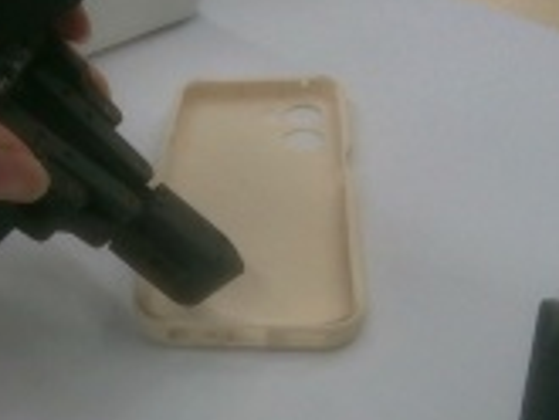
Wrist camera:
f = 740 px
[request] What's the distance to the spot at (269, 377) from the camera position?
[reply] Around 24.4 cm.
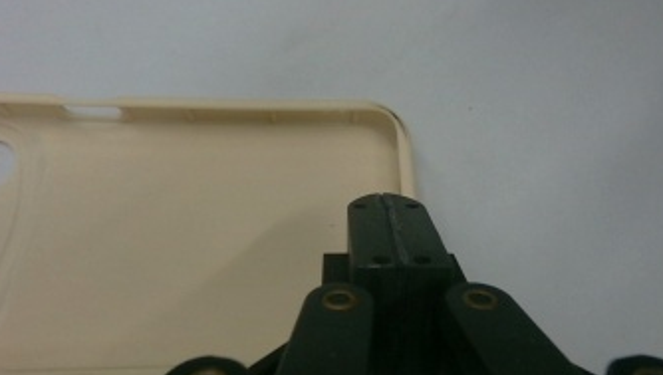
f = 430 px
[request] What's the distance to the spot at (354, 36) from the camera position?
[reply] Around 16.8 cm.
